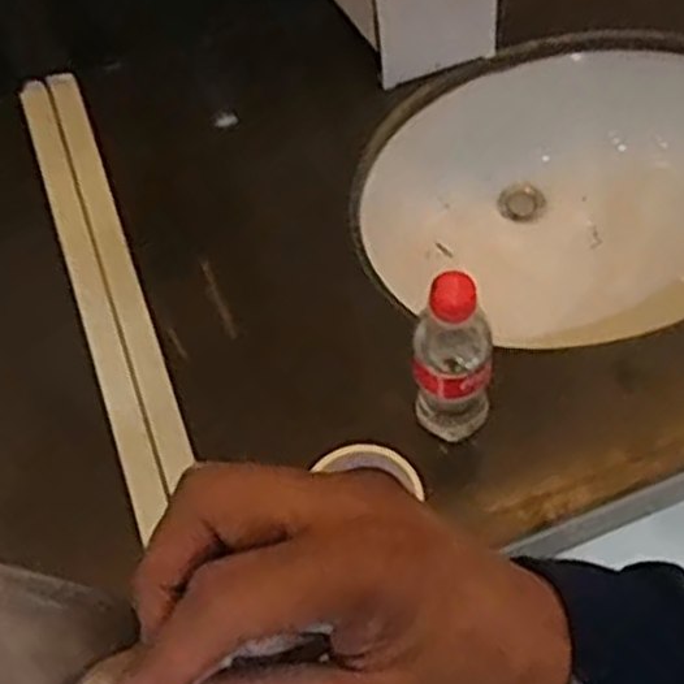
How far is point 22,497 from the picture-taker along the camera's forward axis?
0.754 meters

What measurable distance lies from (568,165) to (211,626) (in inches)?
35.12

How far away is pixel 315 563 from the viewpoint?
24.5cm

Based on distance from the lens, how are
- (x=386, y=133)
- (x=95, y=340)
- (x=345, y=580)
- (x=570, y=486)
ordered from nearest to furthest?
(x=345, y=580), (x=570, y=486), (x=95, y=340), (x=386, y=133)

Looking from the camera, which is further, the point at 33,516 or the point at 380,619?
the point at 33,516

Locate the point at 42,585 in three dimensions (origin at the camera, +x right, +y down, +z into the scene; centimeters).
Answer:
(-8.2, 6.7, 26.8)

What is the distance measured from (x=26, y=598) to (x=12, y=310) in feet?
2.060

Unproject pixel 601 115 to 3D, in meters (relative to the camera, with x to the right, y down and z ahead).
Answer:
(0.284, -0.248, 0.997)

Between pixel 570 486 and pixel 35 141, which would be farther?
pixel 35 141

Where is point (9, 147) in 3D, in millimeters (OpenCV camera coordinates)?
(-310, -183, 929)

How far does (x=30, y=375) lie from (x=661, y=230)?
2.158ft

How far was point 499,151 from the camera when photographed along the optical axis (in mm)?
1060

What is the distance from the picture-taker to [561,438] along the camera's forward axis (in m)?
0.795

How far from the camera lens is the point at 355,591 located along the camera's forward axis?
0.806ft

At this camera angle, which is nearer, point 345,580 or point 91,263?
point 345,580

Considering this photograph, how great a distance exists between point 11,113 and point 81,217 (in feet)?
0.483

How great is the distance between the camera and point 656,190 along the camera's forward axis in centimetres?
100.0

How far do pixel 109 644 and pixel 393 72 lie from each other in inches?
27.93

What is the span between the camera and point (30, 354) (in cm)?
82.6

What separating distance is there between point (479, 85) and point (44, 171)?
0.460 m

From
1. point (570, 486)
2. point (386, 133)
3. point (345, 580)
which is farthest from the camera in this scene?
point (386, 133)

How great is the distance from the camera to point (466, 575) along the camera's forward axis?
0.262m

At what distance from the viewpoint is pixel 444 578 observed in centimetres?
25.6
